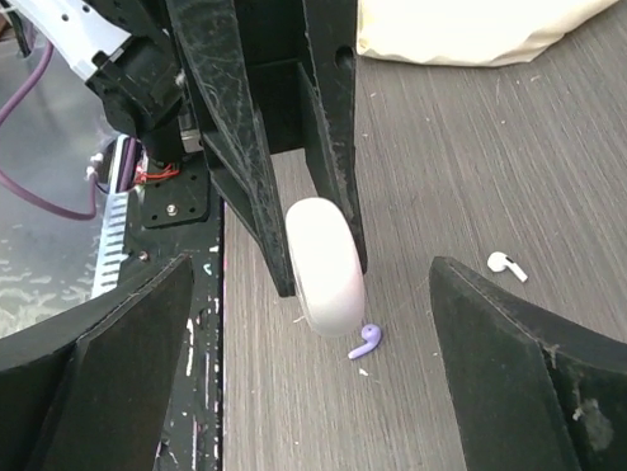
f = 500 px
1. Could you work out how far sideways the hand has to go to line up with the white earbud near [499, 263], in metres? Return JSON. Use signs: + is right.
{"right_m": 0.151}
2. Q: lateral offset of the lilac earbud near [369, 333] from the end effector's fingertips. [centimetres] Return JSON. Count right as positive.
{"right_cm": 4.4}
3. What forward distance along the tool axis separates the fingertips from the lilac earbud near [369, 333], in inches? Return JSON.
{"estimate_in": 3.7}
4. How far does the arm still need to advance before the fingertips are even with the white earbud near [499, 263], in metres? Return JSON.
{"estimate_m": 0.143}
